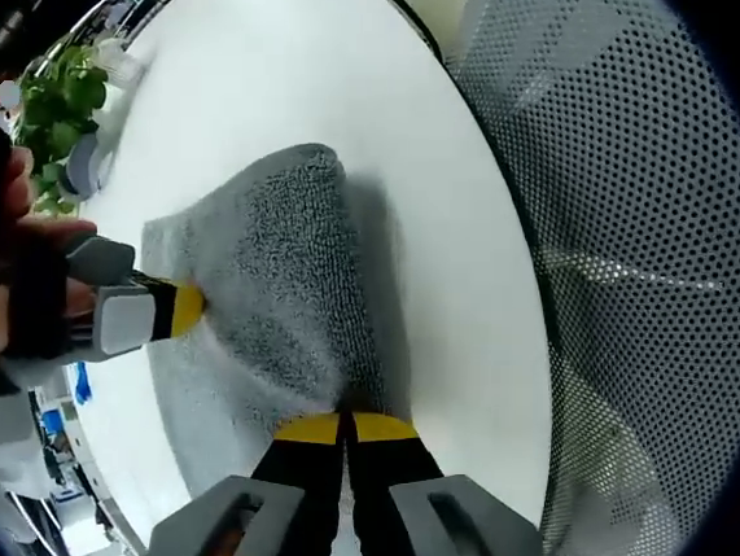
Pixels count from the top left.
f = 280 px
the hump near (283, 250) distance to camera: 120 mm
pixel (145, 357) depth estimate: 184 mm
farther item, pixel (235, 233) vs pixel (144, 243): pixel (144, 243)
pixel (239, 303) z-depth: 131 mm
camera range to pixel (379, 310): 119 mm
